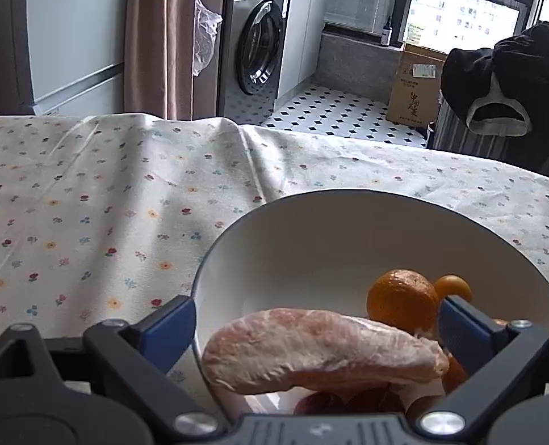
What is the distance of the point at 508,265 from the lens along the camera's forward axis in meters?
0.235

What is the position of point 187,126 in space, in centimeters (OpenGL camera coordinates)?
(-8.6, 9.3, -39.7)

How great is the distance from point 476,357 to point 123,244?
0.703ft

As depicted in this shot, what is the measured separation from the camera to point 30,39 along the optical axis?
711mm

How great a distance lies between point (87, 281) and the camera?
0.762 feet

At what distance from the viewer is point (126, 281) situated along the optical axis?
0.236 metres

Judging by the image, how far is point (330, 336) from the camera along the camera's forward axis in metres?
0.161

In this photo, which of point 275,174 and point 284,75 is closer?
point 275,174

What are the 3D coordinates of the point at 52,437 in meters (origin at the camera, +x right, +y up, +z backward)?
(-0.036, -0.034, -0.054)

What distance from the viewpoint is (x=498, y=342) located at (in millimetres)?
96

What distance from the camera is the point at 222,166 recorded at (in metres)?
0.357

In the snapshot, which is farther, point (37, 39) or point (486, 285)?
point (37, 39)

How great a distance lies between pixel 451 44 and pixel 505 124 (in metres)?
1.698

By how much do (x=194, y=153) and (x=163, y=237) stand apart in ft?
0.386

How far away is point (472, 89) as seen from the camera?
3.237 feet

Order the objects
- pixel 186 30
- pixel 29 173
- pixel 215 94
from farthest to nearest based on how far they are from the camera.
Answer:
1. pixel 215 94
2. pixel 186 30
3. pixel 29 173

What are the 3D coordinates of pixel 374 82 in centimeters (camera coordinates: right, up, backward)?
(62.3, 88.7, -251.2)

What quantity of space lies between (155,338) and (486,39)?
277.4 cm

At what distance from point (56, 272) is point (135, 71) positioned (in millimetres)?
955

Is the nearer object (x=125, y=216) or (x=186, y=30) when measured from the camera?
(x=125, y=216)

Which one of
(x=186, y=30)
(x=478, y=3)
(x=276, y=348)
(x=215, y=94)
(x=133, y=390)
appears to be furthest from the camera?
(x=478, y=3)

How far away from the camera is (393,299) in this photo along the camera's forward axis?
0.202 m

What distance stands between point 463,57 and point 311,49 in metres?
1.597
